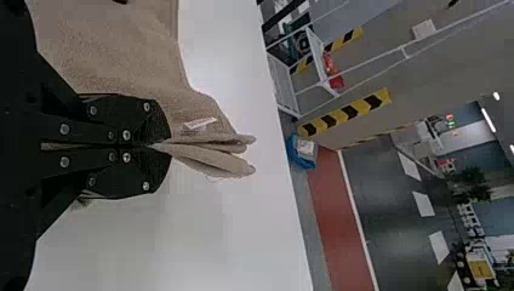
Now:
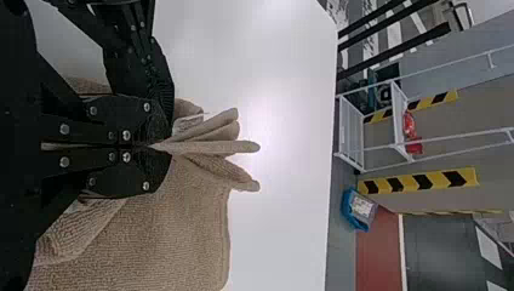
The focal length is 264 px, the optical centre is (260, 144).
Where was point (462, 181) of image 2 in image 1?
[379, 102]
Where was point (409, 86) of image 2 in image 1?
[321, 31]
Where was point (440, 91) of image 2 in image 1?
[347, 30]
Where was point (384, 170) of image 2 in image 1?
[317, 111]
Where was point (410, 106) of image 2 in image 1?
[326, 48]
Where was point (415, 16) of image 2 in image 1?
out of view
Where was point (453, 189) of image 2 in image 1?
[374, 111]
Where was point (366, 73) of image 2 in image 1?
[282, 27]
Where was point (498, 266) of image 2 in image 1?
[418, 178]
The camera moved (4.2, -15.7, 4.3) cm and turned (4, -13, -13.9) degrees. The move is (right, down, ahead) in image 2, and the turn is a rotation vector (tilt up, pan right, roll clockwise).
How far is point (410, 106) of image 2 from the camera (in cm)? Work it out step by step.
Same point in image 1: (326, 48)
Lens distortion: small
Without the rotation = (326, 48) rotated by (-4, 13, 13.9) degrees = (413, 88)
Disparity in y = 88 − 106 = -18 px
Pixels from centre = 88 − 144 = -56 px
Depth = (focal length × move down − pixels from centre × move ahead) / disparity = (264 × (-15.7) − (-56) × 4.3) / (-18) = (-4144.8 − (-240.8)) / (-18) = -3904 / (-18) = 216.9 cm
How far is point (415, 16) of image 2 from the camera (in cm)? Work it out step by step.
Same point in image 1: out of view, so can't triangulate
Estimated depth ≈ 565.0 cm
